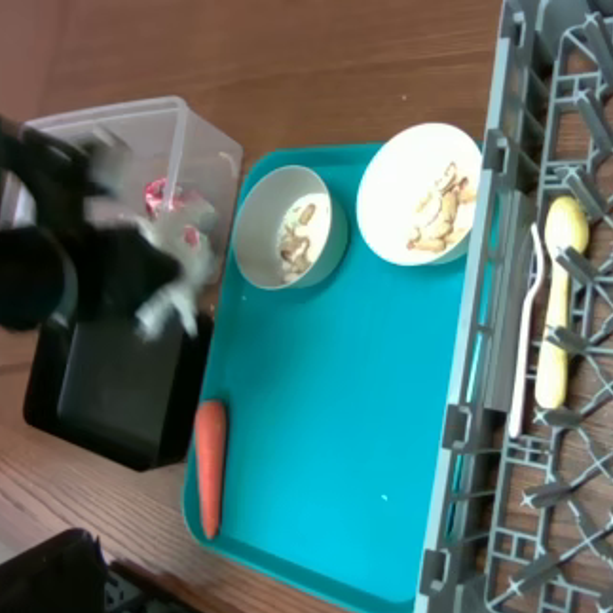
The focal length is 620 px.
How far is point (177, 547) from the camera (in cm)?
65.6
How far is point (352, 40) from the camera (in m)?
0.632
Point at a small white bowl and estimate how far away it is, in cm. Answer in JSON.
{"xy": [289, 183], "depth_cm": 60.6}
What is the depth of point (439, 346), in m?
0.527
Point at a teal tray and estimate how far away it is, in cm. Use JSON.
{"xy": [331, 352], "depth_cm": 58.4}
